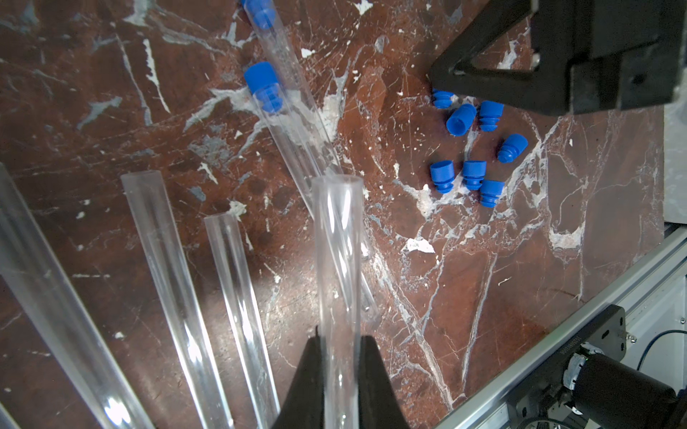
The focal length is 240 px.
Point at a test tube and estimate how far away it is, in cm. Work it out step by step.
Pixel: (220, 224)
Edges: (231, 324), (259, 317)
Span in the image = √((259 − 231)² + (324 − 317)²) = 29 px
Actual span ≈ 1.6 cm
Distance from the camera = focal length × actual span ÷ span in the image = 240 × 1.6 ÷ 29 = 13.2 cm
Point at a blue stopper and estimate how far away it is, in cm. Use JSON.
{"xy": [459, 122], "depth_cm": 18.0}
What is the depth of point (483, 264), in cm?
21.4
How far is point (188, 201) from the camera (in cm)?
12.8
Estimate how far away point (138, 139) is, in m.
0.118
